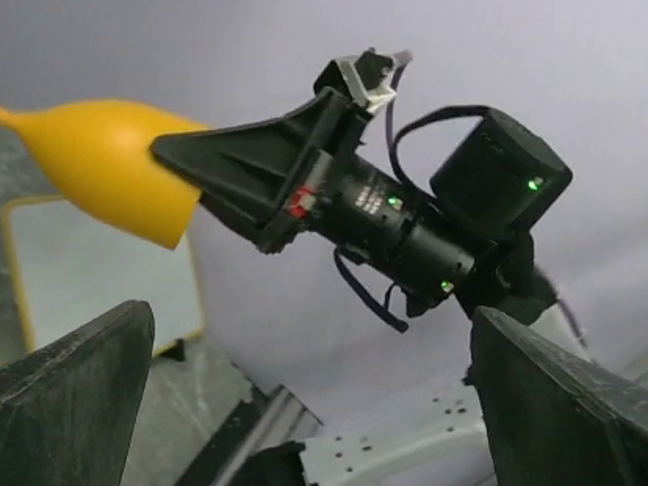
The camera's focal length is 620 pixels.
Give the depth of the surface at [255, 314] relative to the camera.
A: 10.7 inches
B: 5.8 inches
C: 36.5 inches
D: 19.7 inches
C
Give the depth of the surface at [529, 449] relative to the camera.
A: 4.3 inches
B: 2.0 inches
A
Give the depth of the surface at [47, 149] relative to the camera.
A: 14.0 inches
B: 8.8 inches
A
Give the depth of the surface at [614, 185] relative to the camera.
A: 43.1 inches
B: 30.6 inches
B
Give the depth of the surface at [198, 373] relative to the camera.
A: 67.4 inches
B: 33.1 inches
B
